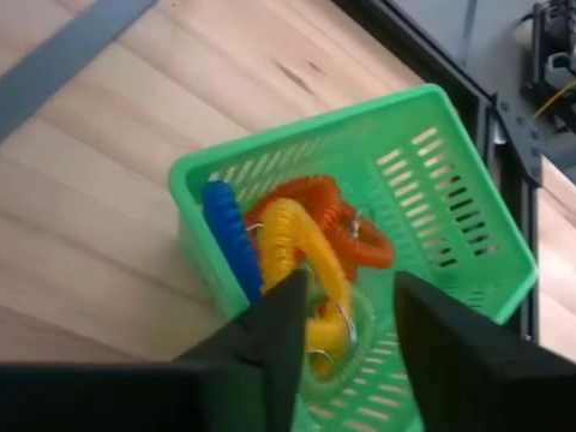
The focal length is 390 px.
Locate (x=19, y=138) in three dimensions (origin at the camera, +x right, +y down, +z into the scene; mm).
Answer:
(-98, -28, 151)

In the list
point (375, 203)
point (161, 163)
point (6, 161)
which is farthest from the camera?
point (375, 203)

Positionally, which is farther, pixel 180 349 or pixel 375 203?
pixel 375 203

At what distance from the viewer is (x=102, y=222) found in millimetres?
156

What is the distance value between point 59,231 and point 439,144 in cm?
17.8

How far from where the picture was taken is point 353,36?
0.885 ft

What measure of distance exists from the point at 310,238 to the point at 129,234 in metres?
0.073

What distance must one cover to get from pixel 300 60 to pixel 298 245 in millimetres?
144

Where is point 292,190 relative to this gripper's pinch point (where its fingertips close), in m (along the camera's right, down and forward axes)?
(-0.017, -0.031, 0.066)

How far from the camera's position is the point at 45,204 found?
148 mm

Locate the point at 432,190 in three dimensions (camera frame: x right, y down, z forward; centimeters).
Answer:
(8.2, -1.5, 21.4)

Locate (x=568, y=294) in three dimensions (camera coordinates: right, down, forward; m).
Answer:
(0.237, 0.067, 0.310)

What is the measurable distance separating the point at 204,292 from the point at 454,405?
0.117 m

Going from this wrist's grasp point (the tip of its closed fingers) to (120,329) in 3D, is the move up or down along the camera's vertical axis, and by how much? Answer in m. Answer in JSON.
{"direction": "down", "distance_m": 0.022}

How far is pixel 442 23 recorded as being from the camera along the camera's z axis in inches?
81.01

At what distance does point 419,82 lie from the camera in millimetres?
295

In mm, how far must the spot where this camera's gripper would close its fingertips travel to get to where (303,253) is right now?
37

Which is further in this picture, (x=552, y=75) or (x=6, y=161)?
(x=552, y=75)

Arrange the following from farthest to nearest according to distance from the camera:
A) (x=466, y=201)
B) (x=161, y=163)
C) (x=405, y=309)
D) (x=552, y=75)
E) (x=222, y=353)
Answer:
(x=552, y=75)
(x=466, y=201)
(x=161, y=163)
(x=405, y=309)
(x=222, y=353)

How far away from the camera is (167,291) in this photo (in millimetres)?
159

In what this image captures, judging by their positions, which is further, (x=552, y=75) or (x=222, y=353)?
(x=552, y=75)

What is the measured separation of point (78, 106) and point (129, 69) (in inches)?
1.18

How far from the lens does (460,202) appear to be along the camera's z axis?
20.7 centimetres

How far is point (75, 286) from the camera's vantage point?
14.5 centimetres

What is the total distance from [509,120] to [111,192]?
0.954 feet

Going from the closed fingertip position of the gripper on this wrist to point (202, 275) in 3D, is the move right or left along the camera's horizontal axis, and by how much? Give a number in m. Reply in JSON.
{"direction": "left", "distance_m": 0.054}

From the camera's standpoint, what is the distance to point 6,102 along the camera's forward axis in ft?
0.501
